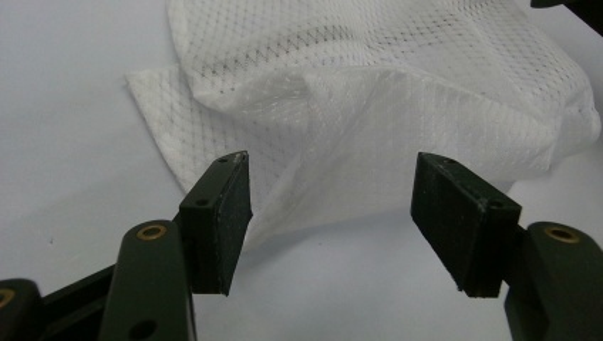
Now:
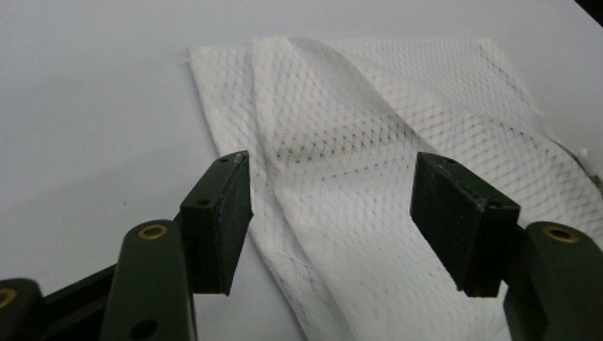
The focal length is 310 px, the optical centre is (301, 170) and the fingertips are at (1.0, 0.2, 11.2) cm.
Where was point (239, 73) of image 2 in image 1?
[183, 93]
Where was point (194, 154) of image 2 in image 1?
[151, 179]
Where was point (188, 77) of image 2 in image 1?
[132, 105]
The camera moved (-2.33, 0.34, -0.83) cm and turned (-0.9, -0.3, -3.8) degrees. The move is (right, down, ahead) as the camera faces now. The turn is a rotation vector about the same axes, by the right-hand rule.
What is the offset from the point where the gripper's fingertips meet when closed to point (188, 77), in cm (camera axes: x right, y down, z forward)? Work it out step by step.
Match in image 1: (132, 105)
Lens distortion: small
Without the rotation = (132, 105) rotated by (0.9, 0.3, 3.8) degrees = (138, 89)
Disparity in x = 138 - 188 = -50 px
Pixels from centre = 138 - 301 = -163 px
Depth = (focal length * move right - pixels from centre * move ahead) / disparity = (310 * (-2.33) - (-163) * (-0.83)) / (-50) = (-722.3 - 135.29) / (-50) = -857.59 / (-50) = 17.2 cm
Right of the camera = (x - centre x) * depth / focal length = (188 - 301) * 17.2 / 310 = -6.3 cm
Down from the camera = (y - centre y) * depth / focal length = (77 - 170) * 17.2 / 310 = -5.2 cm
From the fingertips = (right, down, depth) - fingertips = (-6.3, -5.2, 17.2) - (1.0, 0.2, 11.2) = (-7.3, -5.4, 6.0) cm
Would closing now pinch that exact spot? no
